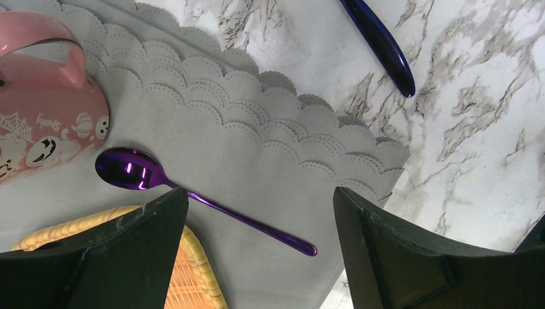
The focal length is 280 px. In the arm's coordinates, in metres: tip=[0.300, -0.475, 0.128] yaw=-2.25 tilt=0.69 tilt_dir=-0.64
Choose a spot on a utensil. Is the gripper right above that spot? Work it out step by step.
Utensil: at (377, 35)
Spot straight below the gripper: (269, 159)
Error right in the image ≈ 0.088 m
Error up in the image ≈ 0.102 m
Image right, in the arm's axes = (cos(yaw), sin(yaw)) = (cos(-2.25), sin(-2.25)) = (-0.628, -0.778)
Image up, in the arm's axes = (-sin(yaw), cos(yaw)) = (0.778, -0.628)
Move = error right * image right + error up * image up = 0.088 * (-0.628, -0.778) + 0.102 * (0.778, -0.628) = (0.024, -0.133) m
Target = tip + move = (0.300, -0.475) + (0.024, -0.133) = (0.324, -0.608) m
Distance to move = sqrt(0.024^2 + (-0.133)^2) = 0.135 m
Lined up (within 0.02 m)? 0.135 >= 0.02, so no
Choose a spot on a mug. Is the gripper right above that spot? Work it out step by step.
Mug: at (53, 104)
Spot straight below the gripper: (269, 159)
Error right in the image ≈ -0.137 m
Error up in the image ≈ 0.047 m
Image right, in the arm's axes = (cos(yaw), sin(yaw)) = (cos(-2.25), sin(-2.25)) = (-0.628, -0.778)
Image up, in the arm's axes = (-sin(yaw), cos(yaw)) = (0.778, -0.628)
Move = error right * image right + error up * image up = -0.137 * (-0.628, -0.778) + 0.047 * (0.778, -0.628) = (0.123, 0.077) m
Target = tip + move = (0.300, -0.475) + (0.123, 0.077) = (0.423, -0.398) m
Distance to move = sqrt(0.123^2 + 0.077^2) = 0.145 m
Lined up (within 0.02 m)? 0.145 >= 0.02, so no
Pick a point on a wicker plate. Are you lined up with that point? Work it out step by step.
Wicker plate: at (193, 293)
Spot straight below the gripper: (269, 159)
Error right in the image ≈ -0.074 m
Error up in the image ≈ -0.131 m
Image right, in the arm's axes = (cos(yaw), sin(yaw)) = (cos(-2.25), sin(-2.25)) = (-0.628, -0.778)
Image up, in the arm's axes = (-sin(yaw), cos(yaw)) = (0.778, -0.628)
Move = error right * image right + error up * image up = -0.074 * (-0.628, -0.778) + (-0.131) * (0.778, -0.628) = (-0.055, 0.140) m
Target = tip + move = (0.300, -0.475) + (-0.055, 0.140) = (0.245, -0.335) m
Distance to move = sqrt((-0.055)^2 + 0.140^2) = 0.150 m
Lined up (within 0.02 m)? 0.150 >= 0.02, so no
